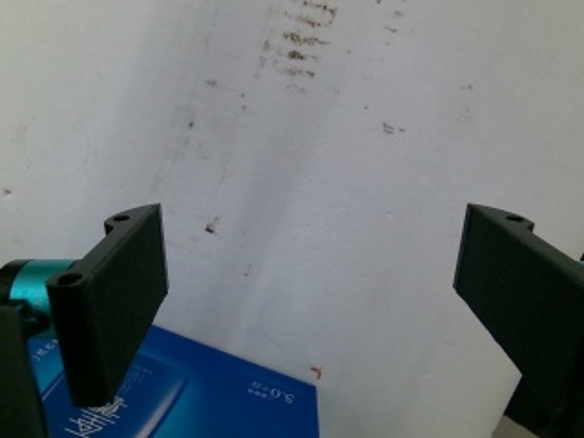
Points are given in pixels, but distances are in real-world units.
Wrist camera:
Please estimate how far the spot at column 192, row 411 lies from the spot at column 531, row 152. Roughly 10.9 in.
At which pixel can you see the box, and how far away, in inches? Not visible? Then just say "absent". column 192, row 391, 9.5 in
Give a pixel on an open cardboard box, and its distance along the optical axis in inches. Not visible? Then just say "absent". absent
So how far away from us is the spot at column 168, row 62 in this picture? Roughly 10.7 in.
